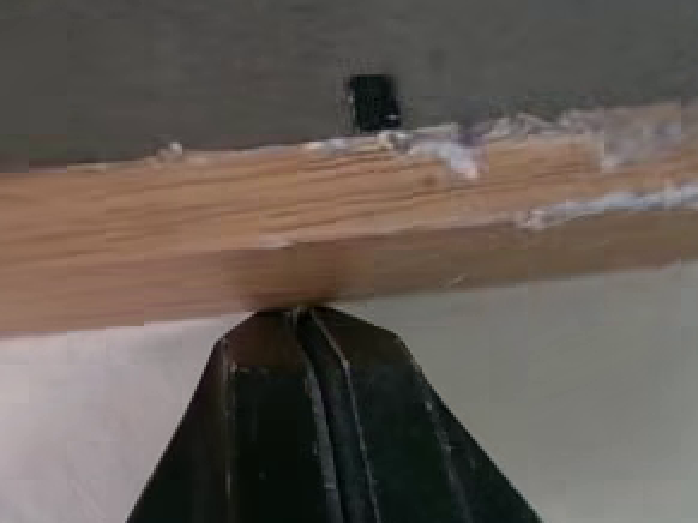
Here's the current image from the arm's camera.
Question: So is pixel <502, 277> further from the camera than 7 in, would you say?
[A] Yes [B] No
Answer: B

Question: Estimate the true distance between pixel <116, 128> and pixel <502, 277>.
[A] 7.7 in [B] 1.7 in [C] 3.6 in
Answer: B

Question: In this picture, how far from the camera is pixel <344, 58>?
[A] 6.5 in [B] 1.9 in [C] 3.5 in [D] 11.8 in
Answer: C

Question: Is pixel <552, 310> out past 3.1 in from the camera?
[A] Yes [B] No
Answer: A

